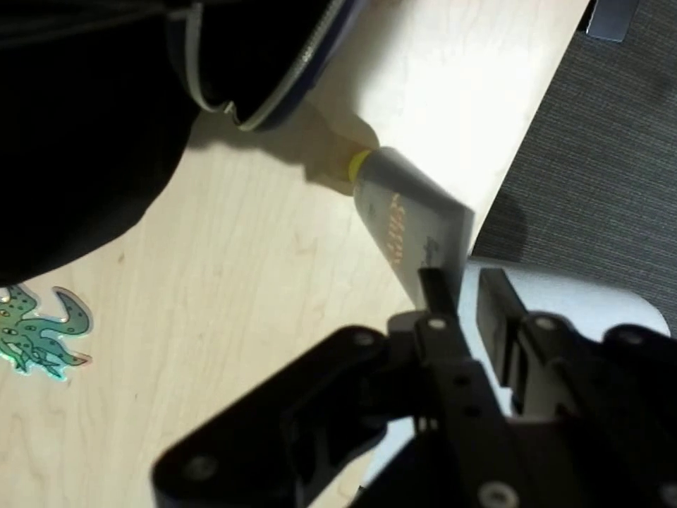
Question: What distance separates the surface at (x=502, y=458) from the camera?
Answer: about 75 mm

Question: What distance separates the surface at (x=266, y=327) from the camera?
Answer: about 308 mm

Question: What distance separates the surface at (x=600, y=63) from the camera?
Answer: about 983 mm

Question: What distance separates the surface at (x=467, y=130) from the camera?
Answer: about 266 mm

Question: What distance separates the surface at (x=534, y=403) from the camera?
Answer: about 120 mm

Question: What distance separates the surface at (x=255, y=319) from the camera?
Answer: about 305 mm

